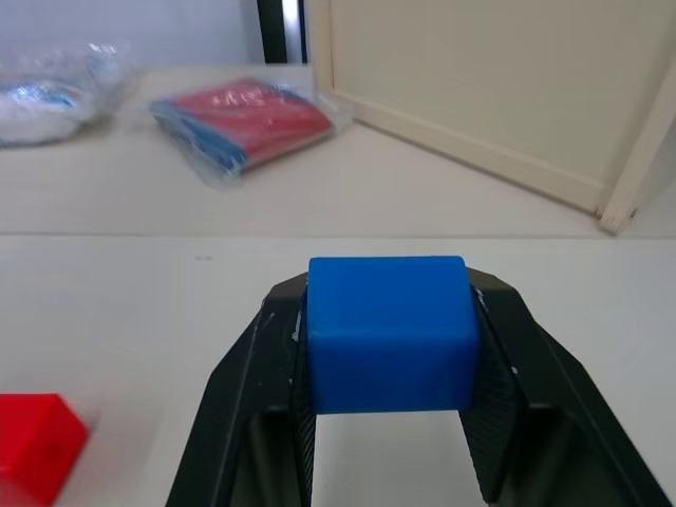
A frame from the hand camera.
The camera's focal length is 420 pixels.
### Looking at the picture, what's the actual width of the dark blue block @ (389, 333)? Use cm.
2.8 cm

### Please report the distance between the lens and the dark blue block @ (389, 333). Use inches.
2.7 in

